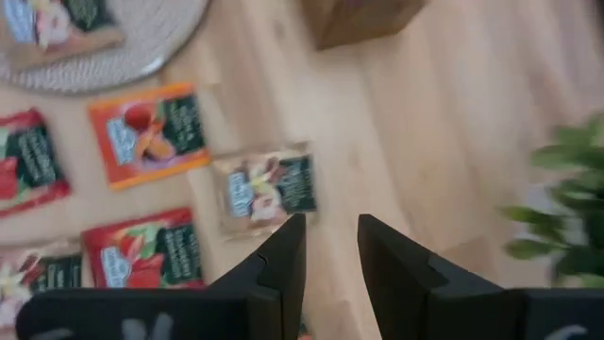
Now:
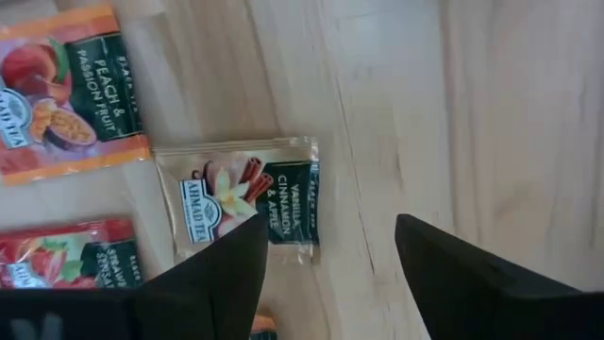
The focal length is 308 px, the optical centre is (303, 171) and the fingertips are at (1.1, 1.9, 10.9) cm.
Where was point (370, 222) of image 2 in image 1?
[346, 193]
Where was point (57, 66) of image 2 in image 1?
[156, 114]
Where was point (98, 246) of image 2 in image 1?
[168, 230]
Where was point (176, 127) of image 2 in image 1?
[223, 141]
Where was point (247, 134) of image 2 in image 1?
[267, 143]
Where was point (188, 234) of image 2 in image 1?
[231, 212]
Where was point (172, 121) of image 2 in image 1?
[222, 138]
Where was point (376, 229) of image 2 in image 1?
[350, 198]
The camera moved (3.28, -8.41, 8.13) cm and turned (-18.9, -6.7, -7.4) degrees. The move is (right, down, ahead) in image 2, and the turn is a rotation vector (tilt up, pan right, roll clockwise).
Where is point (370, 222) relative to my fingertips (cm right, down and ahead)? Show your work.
Match in image 1: (346, 193)
Lens distortion: small
With the camera's turn undone = (346, 193) rotated by (18.9, 6.7, 7.4) degrees = (389, 97)
Parallax in y = 97 - 222 = -125 px
Pixels from centre = 97 - 171 = -74 px
Depth = (focal length * move down - pixels from centre * move ahead) / parallax = (308 * (-8.41) - (-74) * 8.13) / (-125) = (-2590.28 - (-601.62)) / (-125) = -1988.66 / (-125) = 15.9 cm
Right of the camera = (x - centre x) * depth / focal length = (370 - 303) * 15.9 / 308 = 3.5 cm
Down from the camera = (y - centre y) * depth / focal length = (222 - 171) * 15.9 / 308 = 2.6 cm
From the fingertips = (right, down, depth) - fingertips = (3.5, 2.6, 15.9) - (1.1, 1.9, 10.9) = (2.4, 0.7, 5.0) cm
Between the fingers? no
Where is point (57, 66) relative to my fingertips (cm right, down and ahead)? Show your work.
Match in image 1: (156, 114)
Lens distortion: small
With the camera's turn undone = (156, 114) rotated by (18.9, 6.7, 7.4) degrees = (198, -15)
Parallax in x = 198 - 57 = 141 px
Pixels from centre = 198 - 303 = -105 px
Depth = (focal length * move right - pixels from centre * move ahead) / parallax = (308 * 3.28 - (-105) * 8.13) / 141 = (1010.24 - (-853.65)) / 141 = 1863.89 / 141 = 13.2 cm
Right of the camera: about -10.7 cm
Down from the camera: about -4.5 cm
From the fingertips = (right, down, depth) - fingertips = (-10.7, -4.5, 13.2) - (1.1, 1.9, 10.9) = (-11.8, -6.4, 2.3) cm
Between the fingers? no
